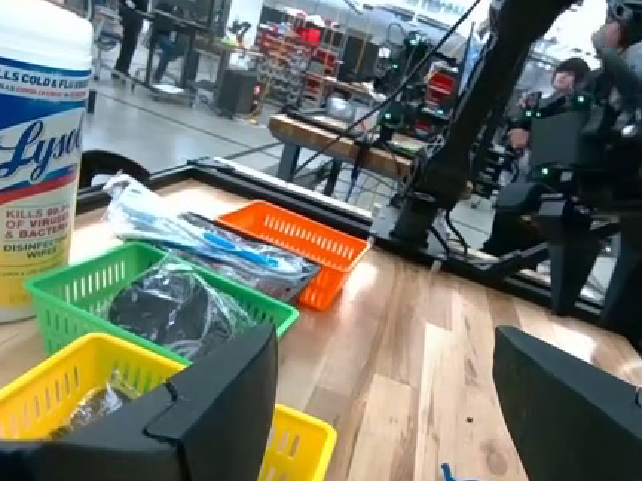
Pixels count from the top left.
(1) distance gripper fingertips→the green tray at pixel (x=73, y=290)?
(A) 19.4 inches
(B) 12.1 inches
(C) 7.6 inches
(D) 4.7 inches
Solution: B
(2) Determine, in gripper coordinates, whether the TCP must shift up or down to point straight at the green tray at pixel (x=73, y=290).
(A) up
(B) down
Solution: B
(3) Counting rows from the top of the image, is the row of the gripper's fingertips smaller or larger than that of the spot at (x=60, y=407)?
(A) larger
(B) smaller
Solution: B
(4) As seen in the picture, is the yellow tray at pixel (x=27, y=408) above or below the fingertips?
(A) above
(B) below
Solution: B
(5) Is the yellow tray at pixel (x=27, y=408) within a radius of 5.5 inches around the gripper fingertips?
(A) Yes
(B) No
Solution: B
